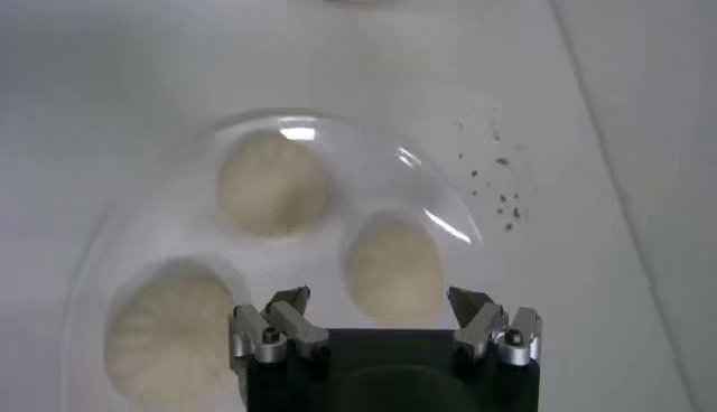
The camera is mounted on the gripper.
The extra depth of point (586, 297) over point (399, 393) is 23.9 centimetres.
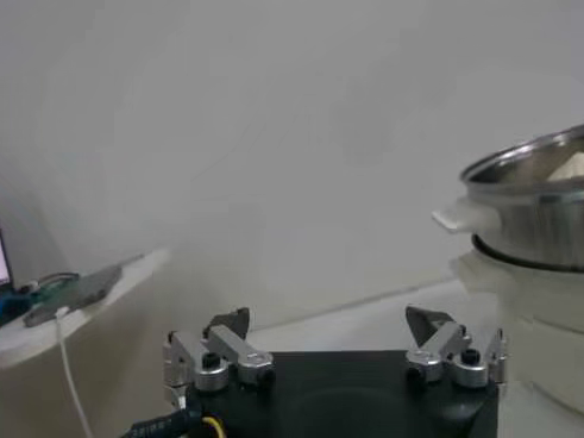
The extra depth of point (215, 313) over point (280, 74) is 10.3 centimetres.
